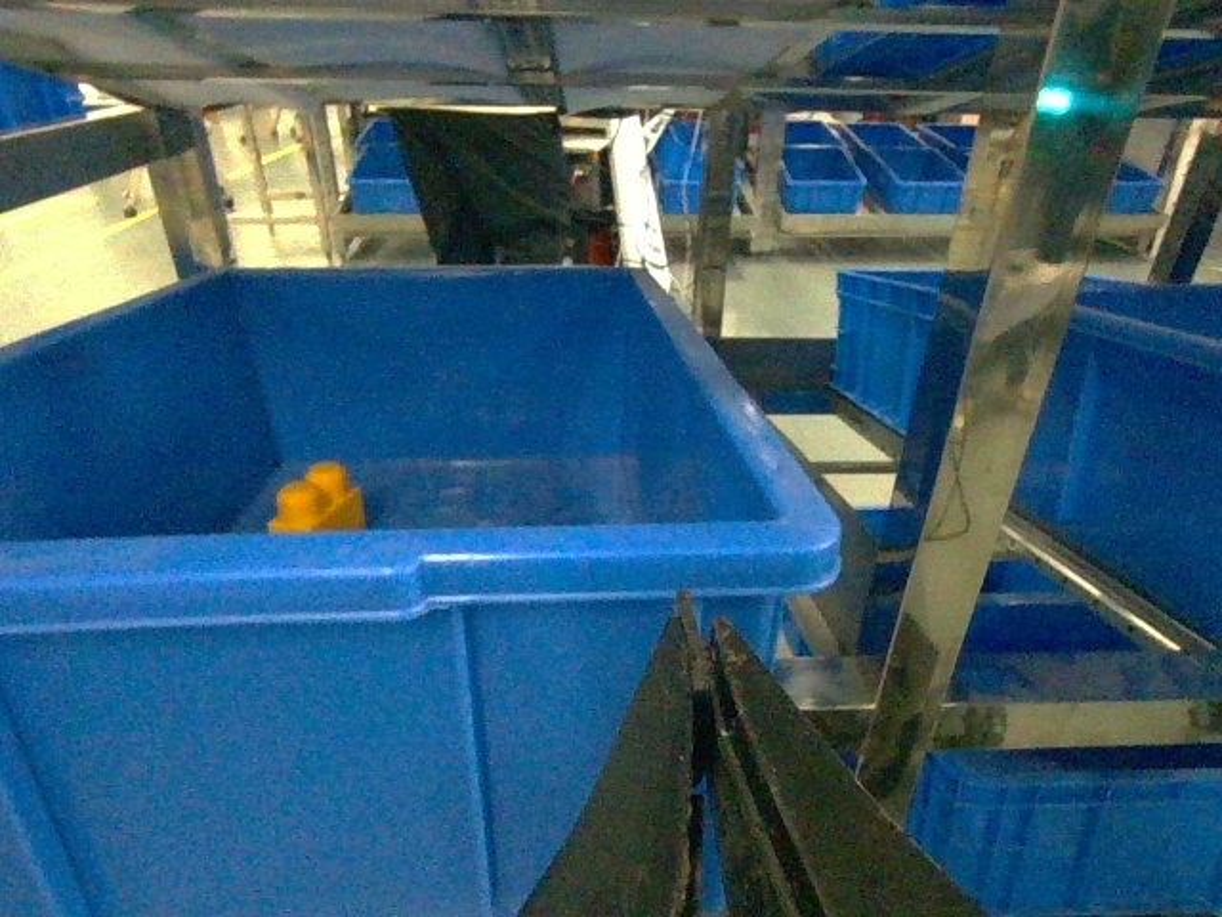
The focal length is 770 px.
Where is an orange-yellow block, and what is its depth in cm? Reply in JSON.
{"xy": [319, 501], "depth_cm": 50.5}
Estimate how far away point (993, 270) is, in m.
0.293
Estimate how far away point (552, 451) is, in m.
0.693
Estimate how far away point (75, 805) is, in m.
0.235
